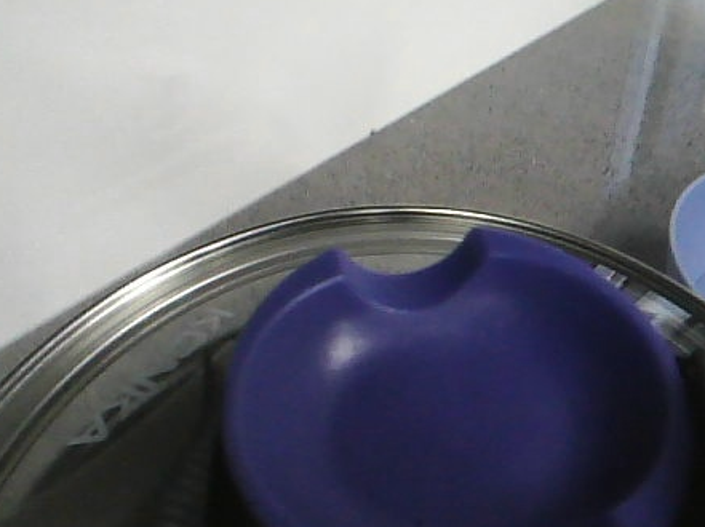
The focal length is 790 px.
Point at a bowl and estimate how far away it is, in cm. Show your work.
Position in the image: (461, 427)
Edges: (226, 412), (686, 412)
Apparent size = 686 − 226 = 460 px
True size ≈ 5.8 cm
Distance = focal length × true size ÷ apparent size = 790 × 5.8 ÷ 460 = 10.0 cm
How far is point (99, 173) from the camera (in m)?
0.37
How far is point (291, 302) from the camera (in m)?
0.11
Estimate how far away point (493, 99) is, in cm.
55.1
